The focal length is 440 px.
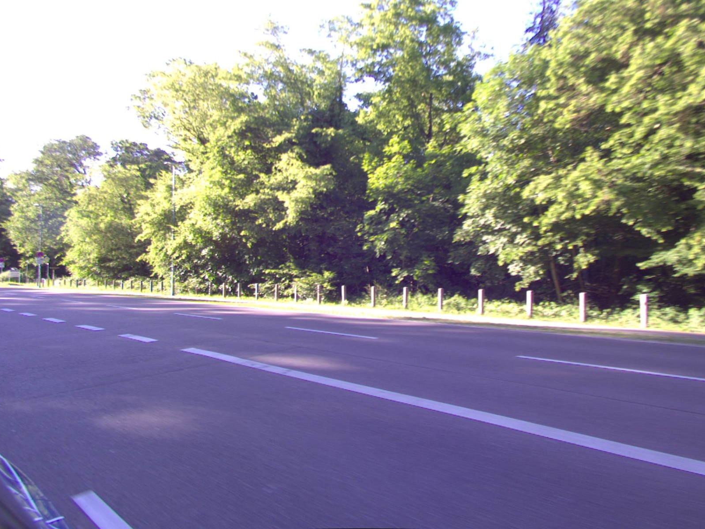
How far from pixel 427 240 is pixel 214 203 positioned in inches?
440

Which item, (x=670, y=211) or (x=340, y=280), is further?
(x=340, y=280)

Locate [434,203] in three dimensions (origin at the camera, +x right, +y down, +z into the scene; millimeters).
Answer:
(3627, -2599, 19292)

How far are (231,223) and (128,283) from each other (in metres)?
18.6

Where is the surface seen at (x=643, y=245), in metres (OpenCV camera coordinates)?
(9.18, -0.58, 13.56)

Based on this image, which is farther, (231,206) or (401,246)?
(231,206)

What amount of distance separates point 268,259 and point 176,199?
7.98m

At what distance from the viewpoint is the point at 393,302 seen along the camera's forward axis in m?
18.7

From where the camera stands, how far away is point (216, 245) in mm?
26270

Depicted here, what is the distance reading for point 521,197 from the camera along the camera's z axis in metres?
15.4

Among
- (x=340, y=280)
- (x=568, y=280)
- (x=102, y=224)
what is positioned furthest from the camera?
(x=102, y=224)

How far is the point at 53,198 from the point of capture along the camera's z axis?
53409mm

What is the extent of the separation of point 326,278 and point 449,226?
6578 mm

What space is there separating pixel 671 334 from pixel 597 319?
3.99 m

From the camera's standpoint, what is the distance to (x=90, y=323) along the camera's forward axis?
1205cm

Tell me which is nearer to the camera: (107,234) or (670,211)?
(670,211)

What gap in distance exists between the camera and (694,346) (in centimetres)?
739

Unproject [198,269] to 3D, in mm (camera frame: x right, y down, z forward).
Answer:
(-10253, 318, 29613)

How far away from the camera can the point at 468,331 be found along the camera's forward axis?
954cm

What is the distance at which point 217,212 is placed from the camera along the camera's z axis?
22982 millimetres

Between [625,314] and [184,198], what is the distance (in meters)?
23.7

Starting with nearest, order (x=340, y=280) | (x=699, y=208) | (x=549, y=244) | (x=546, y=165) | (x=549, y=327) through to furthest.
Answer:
(x=549, y=327) < (x=699, y=208) < (x=546, y=165) < (x=549, y=244) < (x=340, y=280)

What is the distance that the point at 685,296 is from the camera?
46.1 feet
